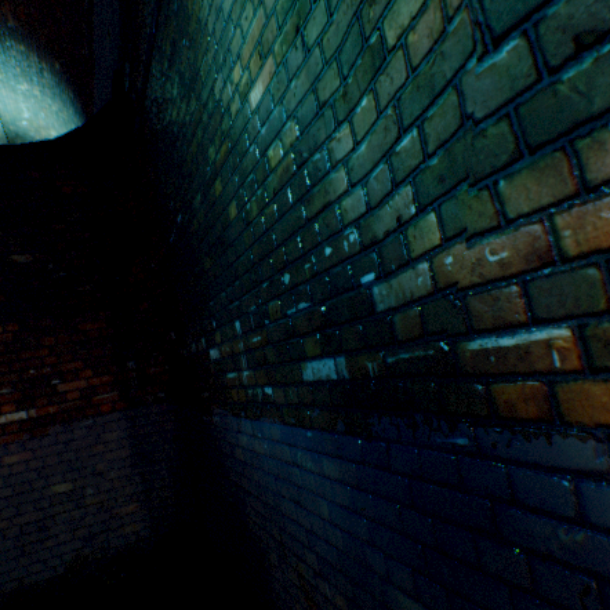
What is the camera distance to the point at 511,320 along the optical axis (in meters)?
0.88

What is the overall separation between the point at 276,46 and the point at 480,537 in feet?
5.40

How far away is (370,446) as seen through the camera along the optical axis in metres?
1.41

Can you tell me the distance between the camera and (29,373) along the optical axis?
3955 millimetres

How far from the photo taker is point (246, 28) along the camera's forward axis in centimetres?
182

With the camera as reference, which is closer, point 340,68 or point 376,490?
point 340,68

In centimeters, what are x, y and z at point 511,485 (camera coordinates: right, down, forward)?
(43, 38, 95)

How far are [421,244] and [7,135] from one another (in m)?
14.3

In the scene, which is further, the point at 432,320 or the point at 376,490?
the point at 376,490

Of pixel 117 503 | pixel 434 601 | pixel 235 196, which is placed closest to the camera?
pixel 434 601

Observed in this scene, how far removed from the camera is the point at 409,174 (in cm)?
108

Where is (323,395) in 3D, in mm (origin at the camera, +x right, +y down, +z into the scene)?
(65, 343, 1641)

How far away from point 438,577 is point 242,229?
63.6 inches

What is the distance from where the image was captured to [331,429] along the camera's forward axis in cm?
162

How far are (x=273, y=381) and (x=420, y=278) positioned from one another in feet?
3.71

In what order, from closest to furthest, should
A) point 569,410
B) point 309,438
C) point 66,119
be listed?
point 569,410
point 309,438
point 66,119

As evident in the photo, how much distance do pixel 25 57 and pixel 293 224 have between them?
10.3 metres

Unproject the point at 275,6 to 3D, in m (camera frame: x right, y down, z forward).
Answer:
(-0.11, -1.01, 1.60)

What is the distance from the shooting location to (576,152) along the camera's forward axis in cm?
72

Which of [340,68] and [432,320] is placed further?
[340,68]

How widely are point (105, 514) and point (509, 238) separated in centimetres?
448

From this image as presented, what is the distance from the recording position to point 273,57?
1651 mm

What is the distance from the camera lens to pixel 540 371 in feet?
2.77
